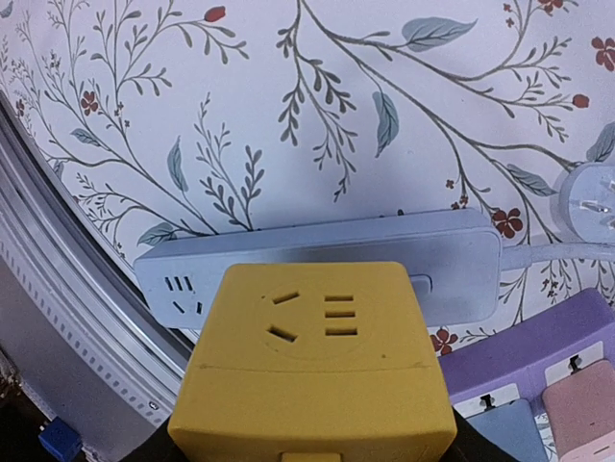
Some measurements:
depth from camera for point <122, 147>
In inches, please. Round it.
6 inches
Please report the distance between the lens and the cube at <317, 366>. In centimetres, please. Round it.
7 centimetres
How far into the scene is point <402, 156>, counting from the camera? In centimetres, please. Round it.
13 centimetres
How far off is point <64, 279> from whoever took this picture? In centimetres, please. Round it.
22 centimetres
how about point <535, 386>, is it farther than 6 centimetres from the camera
Yes
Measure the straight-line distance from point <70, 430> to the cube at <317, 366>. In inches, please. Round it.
25 inches
